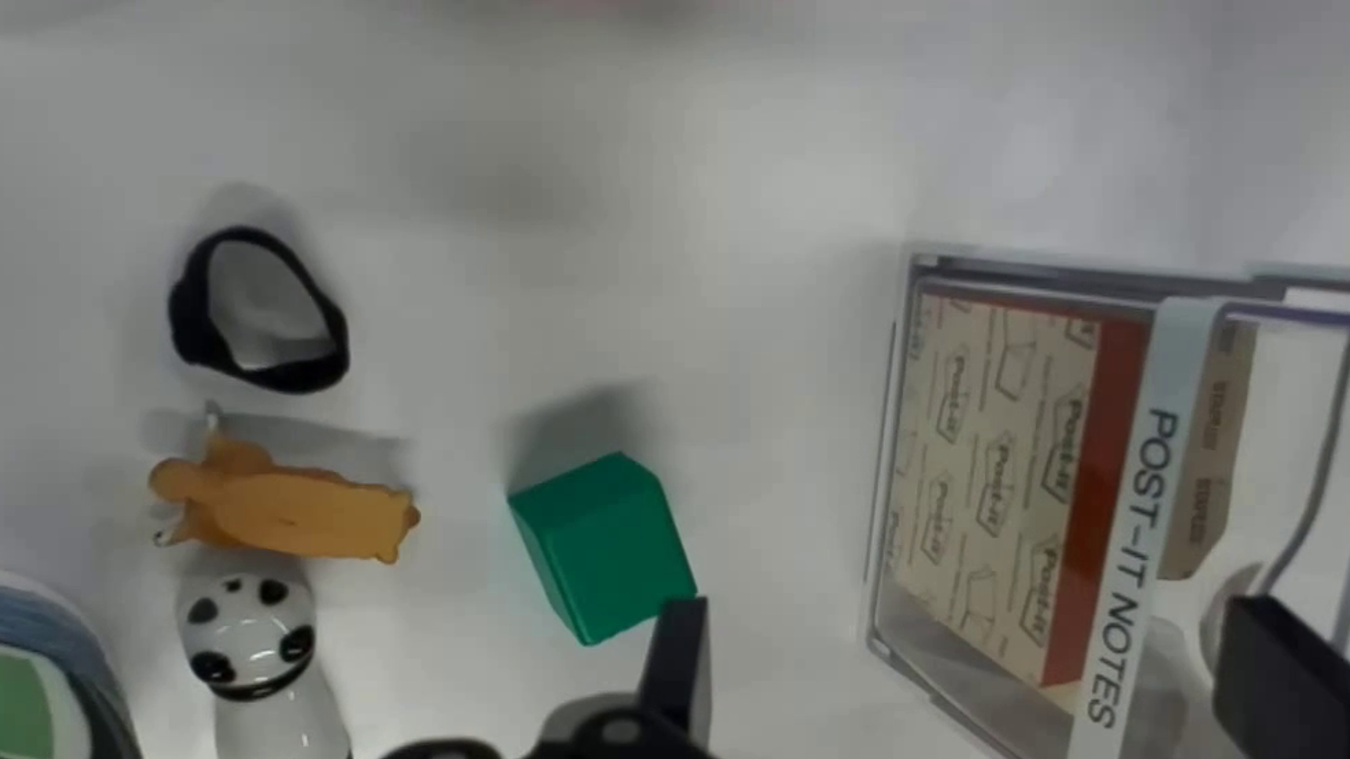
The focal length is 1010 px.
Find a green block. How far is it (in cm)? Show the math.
Pixel: (591, 516)
Opposite edges: (574, 470), (637, 623)
Size in pixels = √((637 − 574)² + (623 − 470)²) = 165 px
Actual size ≈ 3.9 cm
Depth = focal length × actual size ÷ size in pixels = 1010 × 3.9 ÷ 165 = 23.9 cm
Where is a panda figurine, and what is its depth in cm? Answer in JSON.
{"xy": [244, 612], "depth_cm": 19.9}
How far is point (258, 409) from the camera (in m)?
0.207
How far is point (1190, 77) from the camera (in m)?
0.294
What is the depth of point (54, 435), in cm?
19.2
